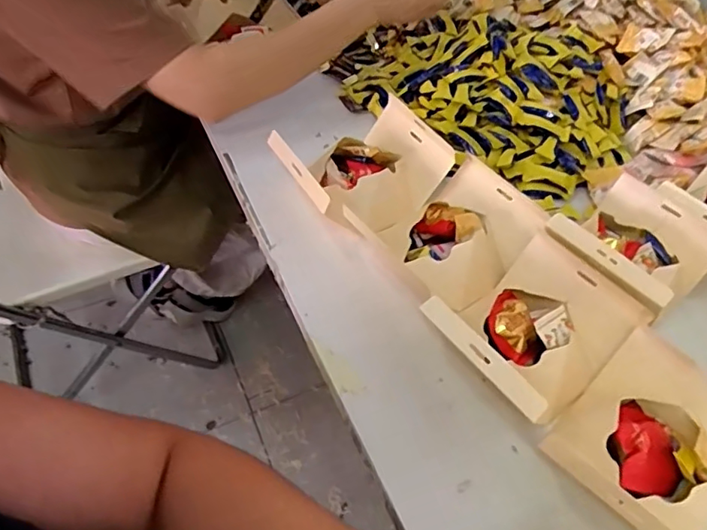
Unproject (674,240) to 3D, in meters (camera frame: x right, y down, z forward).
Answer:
(0.328, -0.025, 0.555)

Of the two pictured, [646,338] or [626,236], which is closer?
[646,338]

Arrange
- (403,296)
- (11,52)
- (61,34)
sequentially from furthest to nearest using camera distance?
(11,52)
(61,34)
(403,296)

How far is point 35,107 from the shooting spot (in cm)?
74.7

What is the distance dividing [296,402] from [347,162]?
78.2cm

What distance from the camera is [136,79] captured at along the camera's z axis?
601mm

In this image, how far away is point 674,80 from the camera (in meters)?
0.728

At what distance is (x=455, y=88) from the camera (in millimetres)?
701

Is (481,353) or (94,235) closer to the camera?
(481,353)

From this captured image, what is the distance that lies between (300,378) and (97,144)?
2.378 ft

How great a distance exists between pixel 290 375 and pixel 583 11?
967 millimetres

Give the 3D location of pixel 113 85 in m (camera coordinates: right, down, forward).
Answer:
(-0.263, -0.196, 0.609)

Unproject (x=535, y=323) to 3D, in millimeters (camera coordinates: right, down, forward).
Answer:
(155, 50, 464)

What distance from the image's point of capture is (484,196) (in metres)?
0.590

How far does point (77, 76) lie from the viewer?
62.2 centimetres

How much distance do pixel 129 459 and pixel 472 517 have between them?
0.817ft

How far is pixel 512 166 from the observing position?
65.8 centimetres

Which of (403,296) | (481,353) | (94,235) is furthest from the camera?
(94,235)

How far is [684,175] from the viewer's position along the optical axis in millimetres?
667

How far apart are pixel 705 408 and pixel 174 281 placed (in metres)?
0.993

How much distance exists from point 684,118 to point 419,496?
60.3 cm

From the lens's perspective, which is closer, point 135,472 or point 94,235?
point 135,472

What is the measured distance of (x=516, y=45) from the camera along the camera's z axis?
29.28 inches
